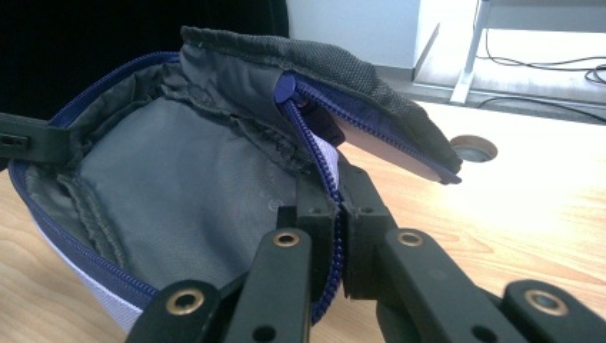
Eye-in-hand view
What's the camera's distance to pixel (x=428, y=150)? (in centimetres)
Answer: Around 12.6 centimetres
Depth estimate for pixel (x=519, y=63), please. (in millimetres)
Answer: Around 1789 millimetres
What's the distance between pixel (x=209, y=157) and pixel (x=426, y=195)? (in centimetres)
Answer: Around 21.2 centimetres
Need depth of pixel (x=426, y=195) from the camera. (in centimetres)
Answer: Around 30.2 centimetres
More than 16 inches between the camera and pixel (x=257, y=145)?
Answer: No
